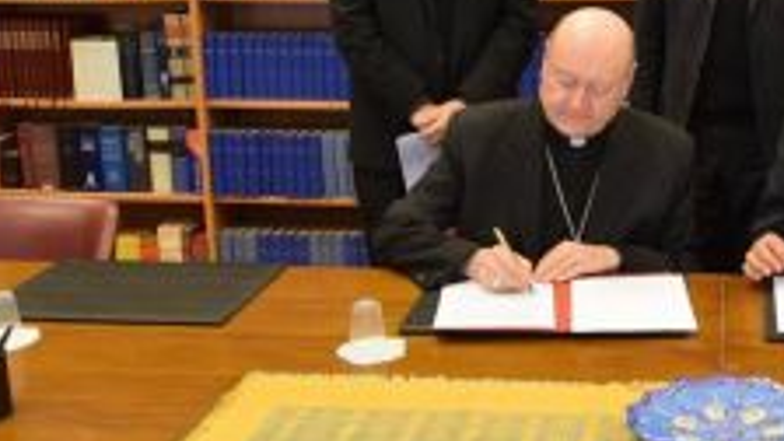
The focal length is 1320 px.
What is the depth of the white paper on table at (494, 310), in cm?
217.1
